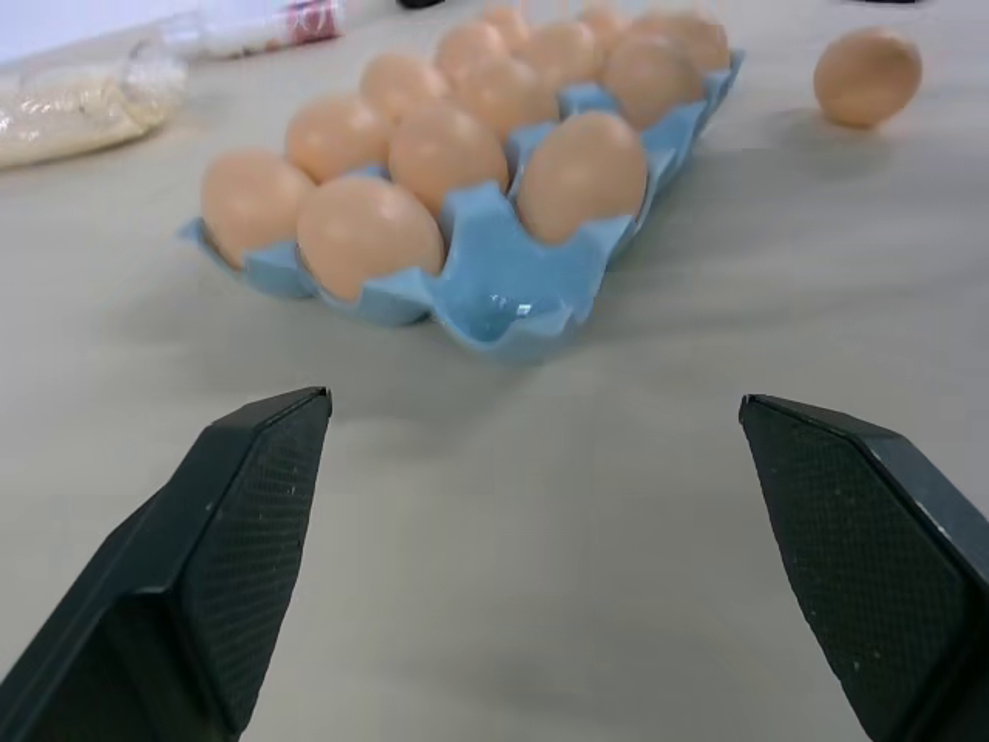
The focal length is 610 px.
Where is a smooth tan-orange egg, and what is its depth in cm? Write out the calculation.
Location: (584, 173)
Opposite edges: (517, 197), (644, 151)
Size in pixels = sqrt((644 - 517)^2 + (197 - 151)^2) = 135 px
Actual size: about 4.0 cm
Depth = focal length * actual size / size in pixels = 610 * 4.0 / 135 = 18.1 cm
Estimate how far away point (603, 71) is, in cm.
25.0
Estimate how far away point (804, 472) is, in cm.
8.4
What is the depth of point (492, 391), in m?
0.175
